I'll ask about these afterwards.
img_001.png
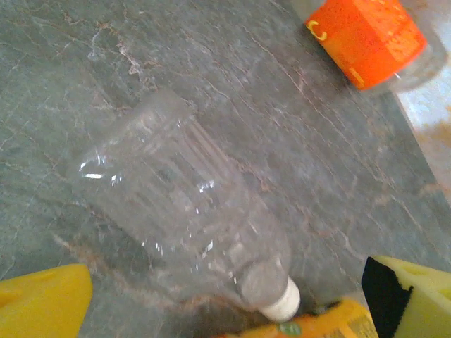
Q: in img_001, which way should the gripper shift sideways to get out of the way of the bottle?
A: right
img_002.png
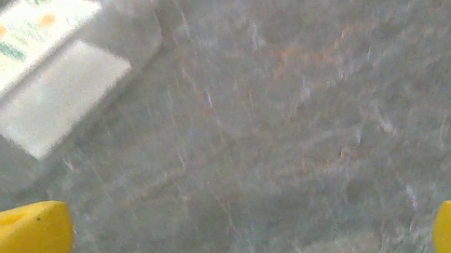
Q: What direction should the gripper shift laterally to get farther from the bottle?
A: right
